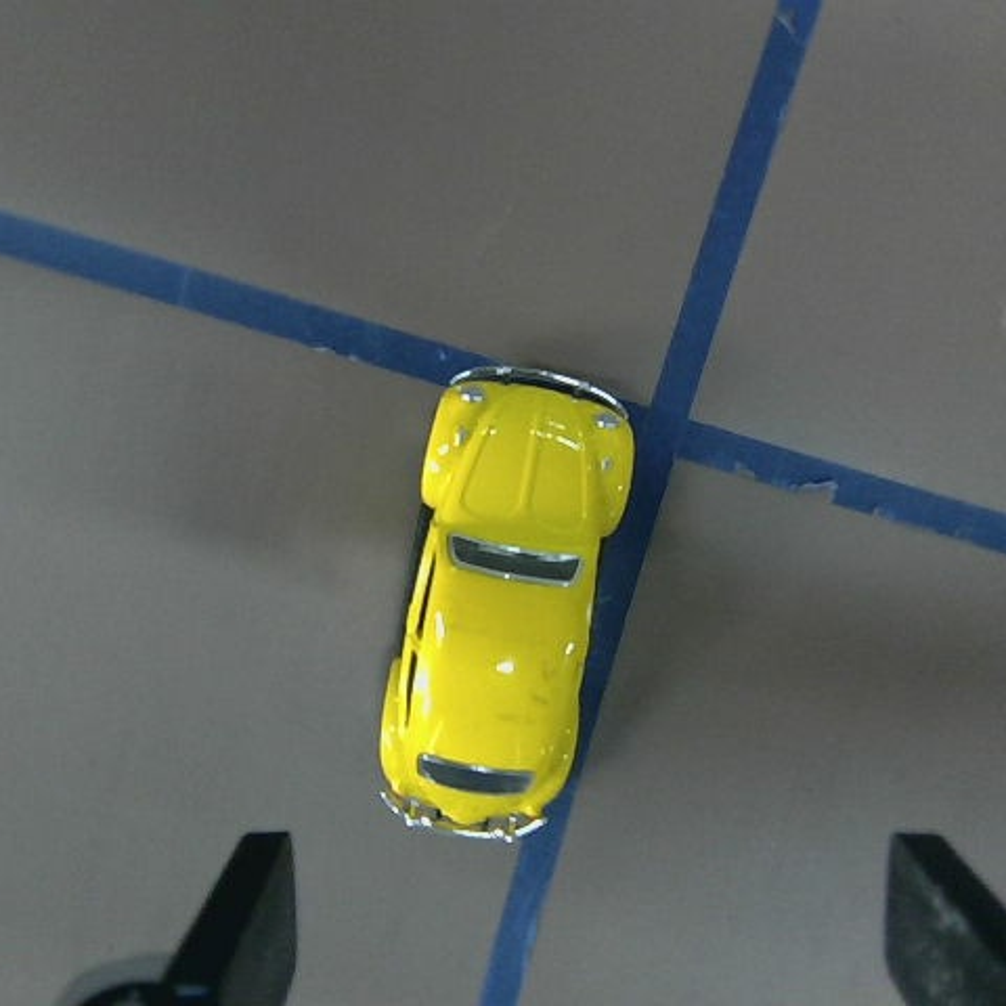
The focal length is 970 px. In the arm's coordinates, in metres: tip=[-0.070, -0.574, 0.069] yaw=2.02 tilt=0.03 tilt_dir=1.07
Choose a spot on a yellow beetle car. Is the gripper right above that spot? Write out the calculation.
Yellow beetle car: at (529, 462)
Going straight down, the gripper lands at: (565, 761)
Offset right in the picture ≈ -0.007 m
Offset up in the picture ≈ 0.061 m
Picture right, in the arm's axes = (cos(yaw), sin(yaw)) = (cos(2.02), sin(2.02)) = (-0.434, 0.901)
Picture up, in the arm's axes = (-sin(yaw), cos(yaw)) = (-0.901, -0.434)
Move = offset right * picture right + offset up * picture up = -0.007 * (-0.434, 0.901) + 0.061 * (-0.901, -0.434) = (-0.052, -0.033) m
New position = tip + move = (-0.070, -0.574) + (-0.052, -0.033) = (-0.122, -0.607) m
Length of the move = sqrt((-0.052)^2 + (-0.033)^2) = 0.062 m
Lined up (within 0.02 m)? 0.062 >= 0.02, so no
